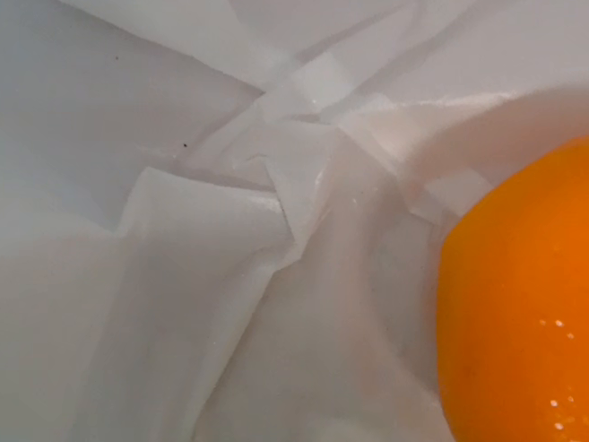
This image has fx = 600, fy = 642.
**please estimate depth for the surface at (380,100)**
The depth is 15 cm.

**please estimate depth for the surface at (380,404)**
The depth is 14 cm.

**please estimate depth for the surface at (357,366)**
The depth is 14 cm.

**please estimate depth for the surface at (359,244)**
The depth is 15 cm.

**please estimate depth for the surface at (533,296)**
The depth is 10 cm.

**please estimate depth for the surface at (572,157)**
The depth is 11 cm.

